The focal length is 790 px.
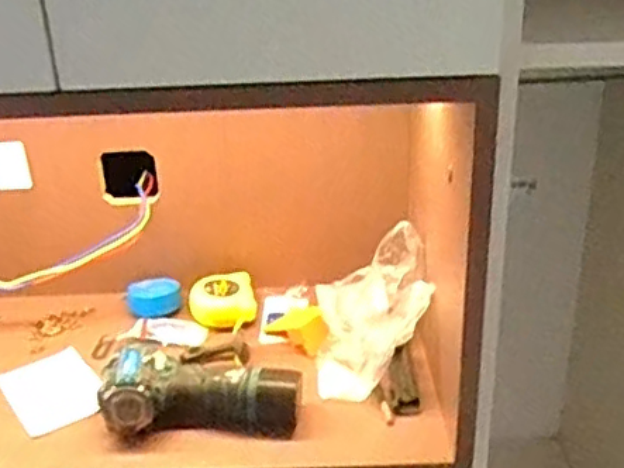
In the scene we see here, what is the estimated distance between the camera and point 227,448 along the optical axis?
75.5 centimetres

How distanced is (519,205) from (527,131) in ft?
0.411

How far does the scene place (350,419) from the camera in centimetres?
78.6

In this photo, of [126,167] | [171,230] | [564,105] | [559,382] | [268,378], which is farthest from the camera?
[559,382]

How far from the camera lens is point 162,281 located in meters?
0.976

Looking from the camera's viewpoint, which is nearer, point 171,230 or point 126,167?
point 126,167

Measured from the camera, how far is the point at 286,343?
0.889 meters

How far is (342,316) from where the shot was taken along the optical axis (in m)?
0.864

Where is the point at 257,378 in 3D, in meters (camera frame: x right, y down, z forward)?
(-0.054, 0.140, 0.767)

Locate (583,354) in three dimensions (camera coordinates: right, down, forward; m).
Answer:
(0.462, 0.204, 1.348)

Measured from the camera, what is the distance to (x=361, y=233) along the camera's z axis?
113.8 cm

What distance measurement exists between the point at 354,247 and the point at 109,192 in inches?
14.35

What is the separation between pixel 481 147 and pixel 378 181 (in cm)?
47.3

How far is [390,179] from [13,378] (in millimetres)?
544

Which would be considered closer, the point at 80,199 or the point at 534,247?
the point at 80,199

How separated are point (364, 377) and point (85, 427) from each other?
28.5cm

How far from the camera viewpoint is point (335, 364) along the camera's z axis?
0.844 m

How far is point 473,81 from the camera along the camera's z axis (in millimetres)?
588

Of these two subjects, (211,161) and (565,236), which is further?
(565,236)

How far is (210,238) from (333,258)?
0.618ft

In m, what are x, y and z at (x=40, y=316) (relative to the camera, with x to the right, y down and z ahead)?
(-0.343, 0.104, 0.989)

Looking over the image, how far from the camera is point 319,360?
0.867 m

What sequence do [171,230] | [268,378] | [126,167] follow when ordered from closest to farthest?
[268,378]
[126,167]
[171,230]
